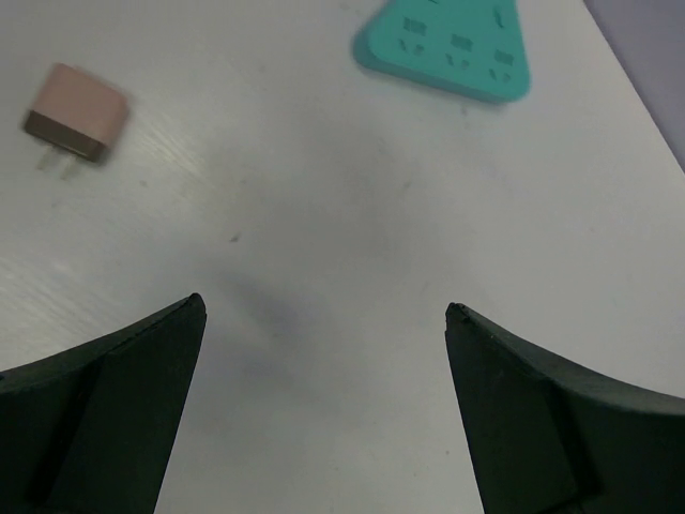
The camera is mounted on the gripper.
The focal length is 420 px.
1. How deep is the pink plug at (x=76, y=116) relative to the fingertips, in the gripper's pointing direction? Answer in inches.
5.1 inches
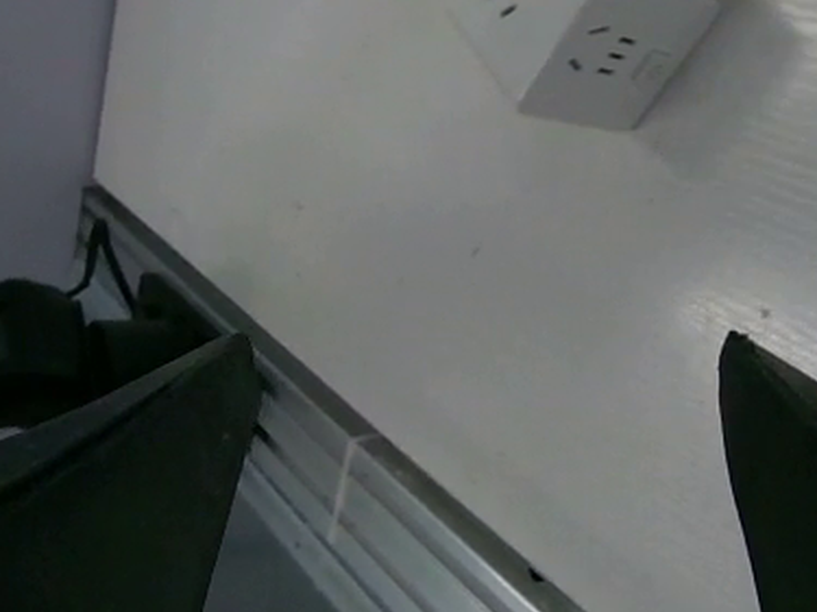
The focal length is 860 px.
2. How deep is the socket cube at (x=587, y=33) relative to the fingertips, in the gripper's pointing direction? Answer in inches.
5.6 inches
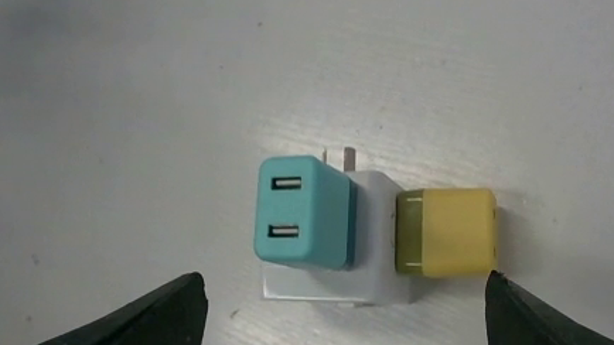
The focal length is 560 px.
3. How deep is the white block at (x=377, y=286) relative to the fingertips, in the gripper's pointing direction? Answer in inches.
2.0 inches
